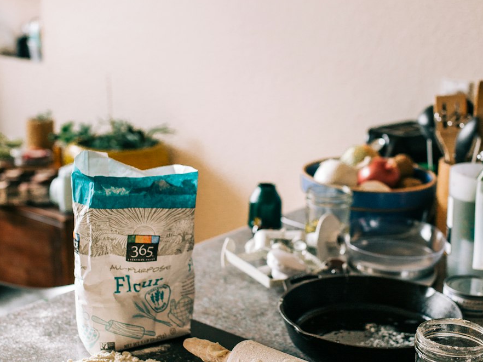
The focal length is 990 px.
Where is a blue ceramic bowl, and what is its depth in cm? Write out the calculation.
Pixel: (384, 201)
Edges: (302, 187), (433, 203)
Apparent span = √((433 - 302)² + (203 - 187)²) = 132 px
True span ≈ 22.9 cm
Distance = focal length · true span / apparent span = 990 · 22.9 / 132 = 171.8 cm
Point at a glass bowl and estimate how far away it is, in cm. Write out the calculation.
Pixel: (395, 247)
Edges: (347, 244), (443, 250)
Apparent span = √((443 - 347)² + (250 - 244)²) = 96 px
True span ≈ 16.1 cm
Distance = focal length · true span / apparent span = 990 · 16.1 / 96 = 166.0 cm
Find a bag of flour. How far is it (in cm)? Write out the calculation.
Pixel: (132, 252)
Edges: (131, 167), (132, 348)
Apparent span = √((132 - 131)² + (348 - 167)²) = 181 px
True span ≈ 23.5 cm
Distance = focal length · true span / apparent span = 990 · 23.5 / 181 = 128.5 cm
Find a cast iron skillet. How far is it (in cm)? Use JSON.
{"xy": [364, 318], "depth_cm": 140.9}
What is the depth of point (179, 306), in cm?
132.2
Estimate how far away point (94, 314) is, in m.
1.279
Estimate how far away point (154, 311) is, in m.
1.301
